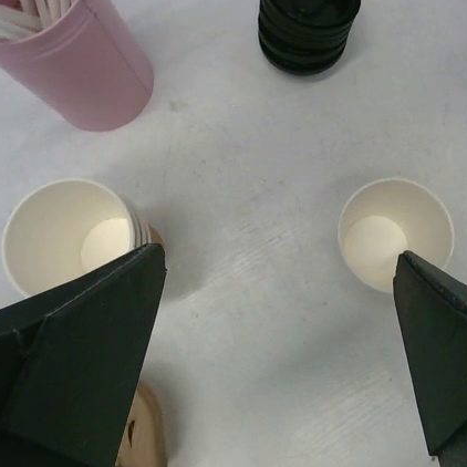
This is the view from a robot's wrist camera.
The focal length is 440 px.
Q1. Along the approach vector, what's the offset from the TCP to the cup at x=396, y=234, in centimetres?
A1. Looks like 16.3 centimetres.

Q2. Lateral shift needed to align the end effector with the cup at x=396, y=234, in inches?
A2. 4.0 inches right, roughly.

